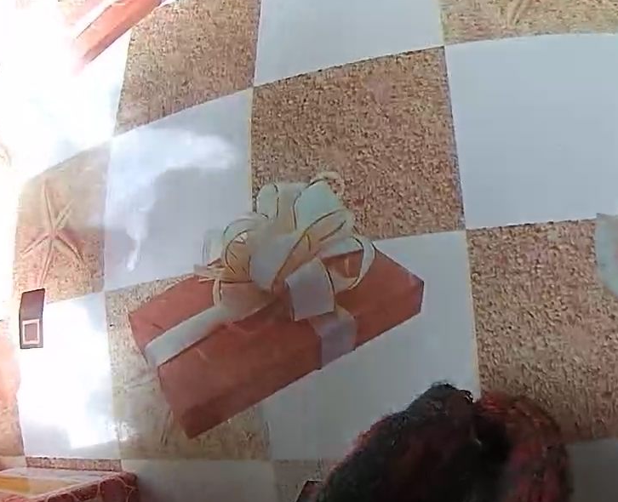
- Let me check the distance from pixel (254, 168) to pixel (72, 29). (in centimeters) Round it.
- 16 cm
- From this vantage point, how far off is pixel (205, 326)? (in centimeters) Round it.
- 18 cm
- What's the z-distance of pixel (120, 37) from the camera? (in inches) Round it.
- 9 in
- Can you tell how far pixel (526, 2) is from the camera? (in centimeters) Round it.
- 16 cm
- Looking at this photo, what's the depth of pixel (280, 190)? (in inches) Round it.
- 7 in
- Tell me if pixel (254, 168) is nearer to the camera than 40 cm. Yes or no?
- yes
